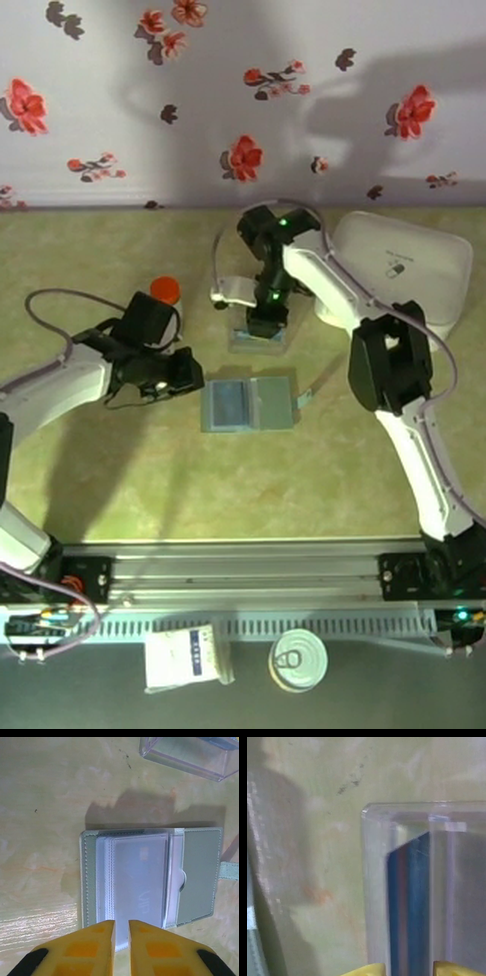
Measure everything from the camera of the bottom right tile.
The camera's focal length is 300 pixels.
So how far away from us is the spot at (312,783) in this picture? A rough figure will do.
133 mm
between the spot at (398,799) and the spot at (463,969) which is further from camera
the spot at (398,799)
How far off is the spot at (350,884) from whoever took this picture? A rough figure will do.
139 mm
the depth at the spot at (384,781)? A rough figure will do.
127 mm
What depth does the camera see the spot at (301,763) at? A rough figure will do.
132 mm
